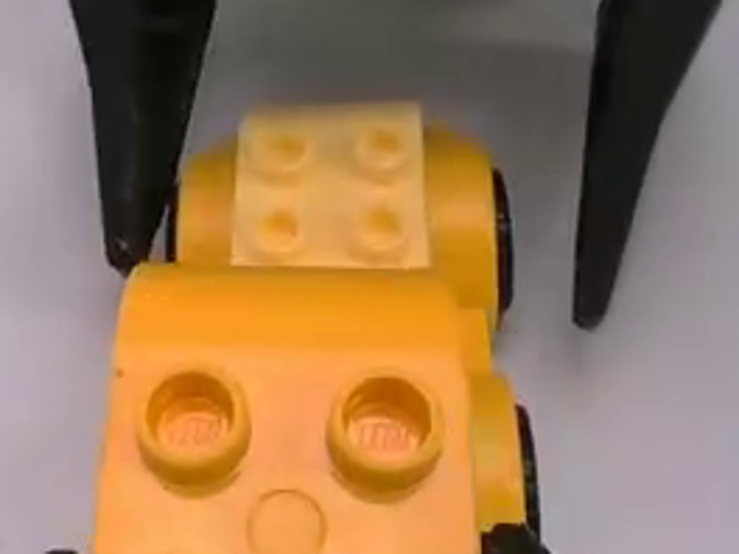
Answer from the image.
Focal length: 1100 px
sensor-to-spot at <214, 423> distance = 0.10 m
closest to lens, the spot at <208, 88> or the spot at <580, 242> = the spot at <580, 242>
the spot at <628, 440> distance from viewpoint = 0.20 m
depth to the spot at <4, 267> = 0.22 m
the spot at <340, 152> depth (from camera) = 0.16 m
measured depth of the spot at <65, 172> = 0.23 m
